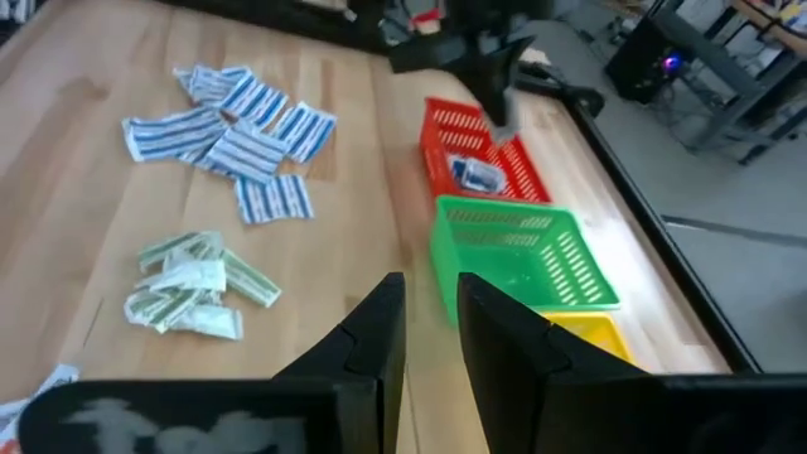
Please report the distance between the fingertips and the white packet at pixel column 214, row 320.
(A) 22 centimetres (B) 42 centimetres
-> (A) 22 centimetres
